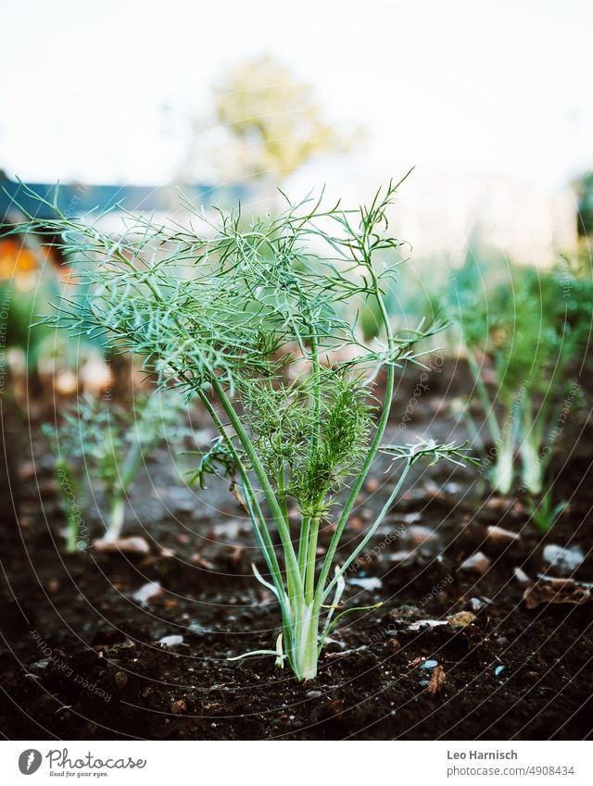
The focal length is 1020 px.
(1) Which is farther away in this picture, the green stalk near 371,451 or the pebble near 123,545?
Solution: The pebble
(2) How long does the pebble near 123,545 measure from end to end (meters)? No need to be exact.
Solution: 0.05 m
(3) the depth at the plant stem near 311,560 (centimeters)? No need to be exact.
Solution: 62 cm
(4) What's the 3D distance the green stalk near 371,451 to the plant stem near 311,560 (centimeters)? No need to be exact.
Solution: 8 cm
